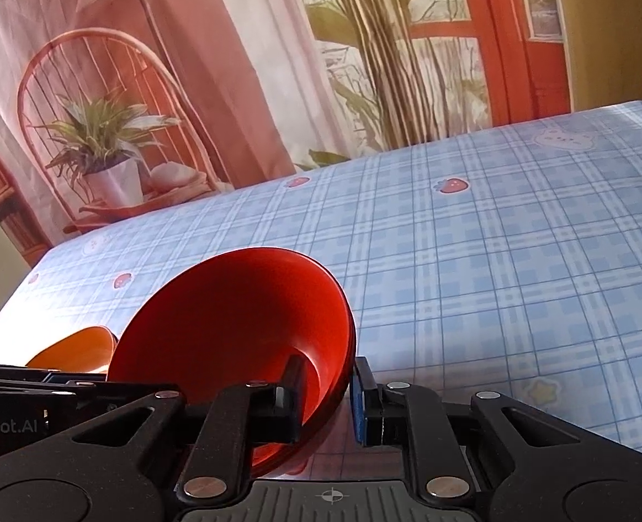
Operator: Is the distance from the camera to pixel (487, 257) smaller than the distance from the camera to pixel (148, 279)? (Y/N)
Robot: Y.
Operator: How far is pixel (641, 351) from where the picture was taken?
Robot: 17.2 cm.
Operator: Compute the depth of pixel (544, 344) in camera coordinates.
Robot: 20.4 cm.
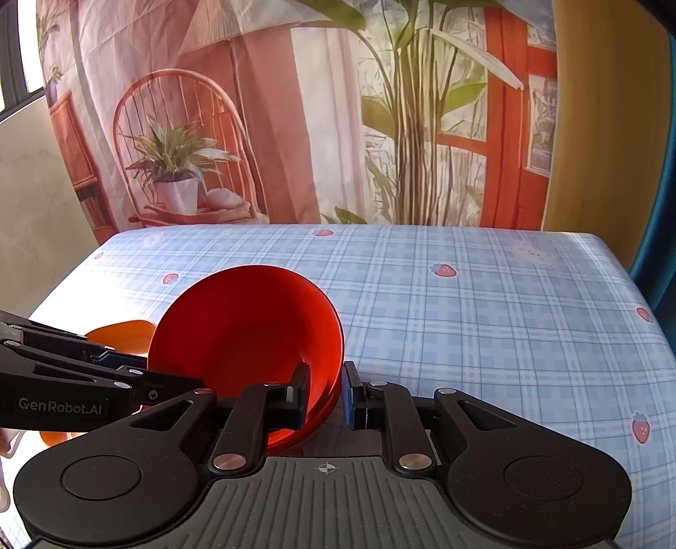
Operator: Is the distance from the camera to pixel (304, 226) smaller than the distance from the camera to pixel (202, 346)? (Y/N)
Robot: N.
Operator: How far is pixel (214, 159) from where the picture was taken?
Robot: 55.8 cm.
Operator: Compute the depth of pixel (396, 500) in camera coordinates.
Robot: 4.6 cm.
